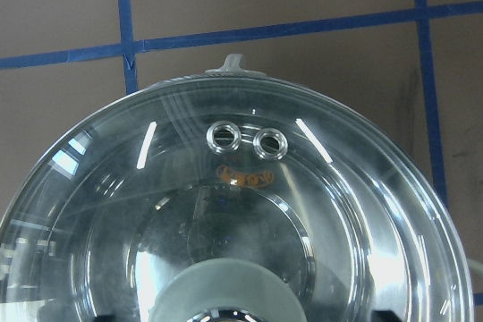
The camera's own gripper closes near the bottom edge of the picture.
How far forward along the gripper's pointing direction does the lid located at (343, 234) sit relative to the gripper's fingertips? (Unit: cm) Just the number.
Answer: 9.1
